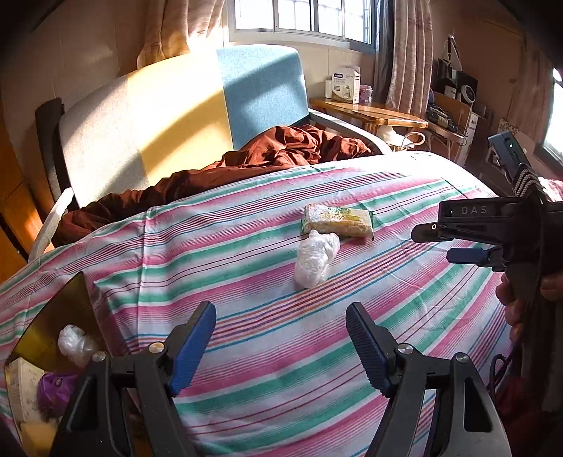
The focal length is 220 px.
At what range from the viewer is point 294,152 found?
0.57 m

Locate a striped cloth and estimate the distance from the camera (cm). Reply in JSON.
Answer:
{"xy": [246, 281], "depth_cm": 24.3}

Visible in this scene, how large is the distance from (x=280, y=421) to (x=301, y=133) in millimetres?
657

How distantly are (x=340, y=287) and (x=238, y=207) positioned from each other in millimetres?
202

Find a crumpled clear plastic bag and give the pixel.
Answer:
(315, 259)

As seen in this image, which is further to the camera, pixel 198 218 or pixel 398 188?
pixel 398 188

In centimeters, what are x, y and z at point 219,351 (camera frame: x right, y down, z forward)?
(-5.8, 10.2, 18.4)

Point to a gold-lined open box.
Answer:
[52,316]

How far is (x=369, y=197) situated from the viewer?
361 mm

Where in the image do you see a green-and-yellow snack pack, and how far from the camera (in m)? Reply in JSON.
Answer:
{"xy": [336, 221], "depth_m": 0.286}

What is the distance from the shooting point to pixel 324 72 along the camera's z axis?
101.0 cm

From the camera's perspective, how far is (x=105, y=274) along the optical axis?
0.24 m

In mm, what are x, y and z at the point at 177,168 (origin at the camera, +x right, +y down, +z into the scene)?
(-416, -315, 768)

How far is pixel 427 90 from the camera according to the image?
1.03 meters

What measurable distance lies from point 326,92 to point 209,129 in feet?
2.69

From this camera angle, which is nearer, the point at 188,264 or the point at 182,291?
the point at 182,291

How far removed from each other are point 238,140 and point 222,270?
2.395ft

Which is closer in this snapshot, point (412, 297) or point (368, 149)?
point (412, 297)

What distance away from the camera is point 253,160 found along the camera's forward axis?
1.686ft

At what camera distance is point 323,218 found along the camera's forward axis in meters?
0.29

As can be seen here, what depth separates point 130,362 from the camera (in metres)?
0.06
